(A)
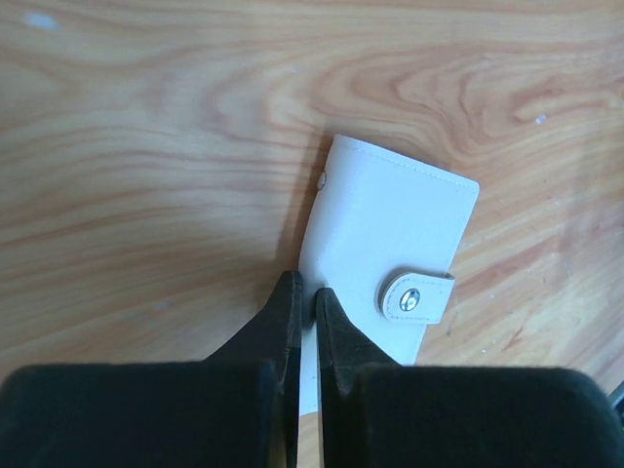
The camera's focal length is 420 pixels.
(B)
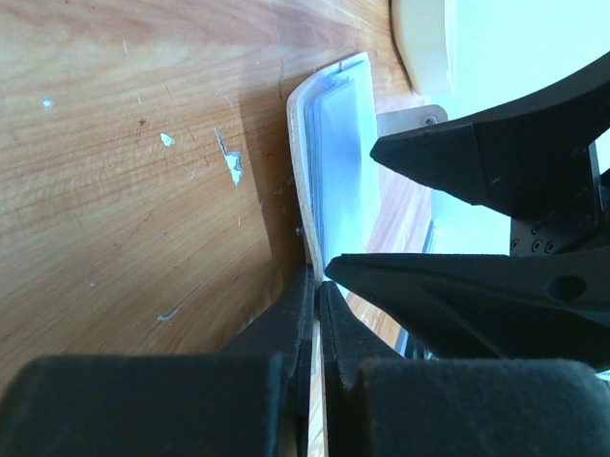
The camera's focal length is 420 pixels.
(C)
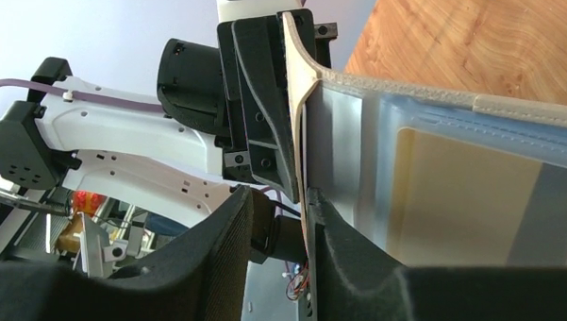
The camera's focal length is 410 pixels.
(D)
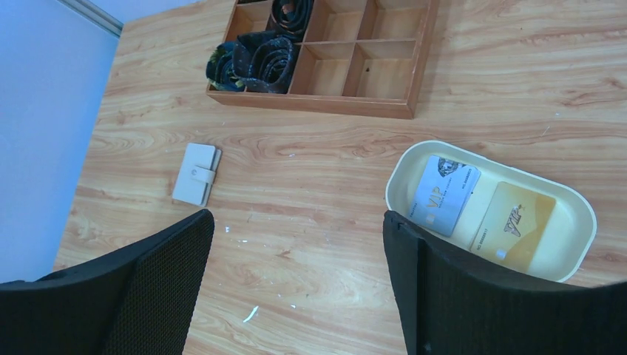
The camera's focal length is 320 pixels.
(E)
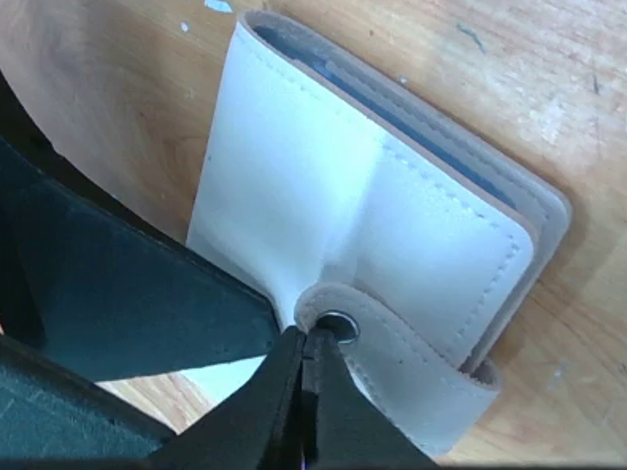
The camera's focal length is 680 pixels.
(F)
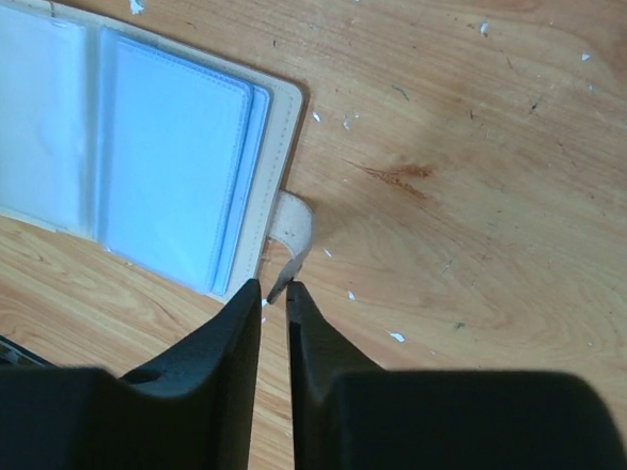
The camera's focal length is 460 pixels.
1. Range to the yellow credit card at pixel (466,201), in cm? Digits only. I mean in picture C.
11.2
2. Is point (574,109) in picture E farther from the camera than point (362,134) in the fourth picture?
nope
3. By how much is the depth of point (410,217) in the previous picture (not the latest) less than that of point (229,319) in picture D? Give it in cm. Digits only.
34.8
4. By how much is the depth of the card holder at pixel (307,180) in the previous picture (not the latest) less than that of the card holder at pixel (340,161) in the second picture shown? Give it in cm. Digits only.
4.7
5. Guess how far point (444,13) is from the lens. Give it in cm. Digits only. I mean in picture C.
41.6
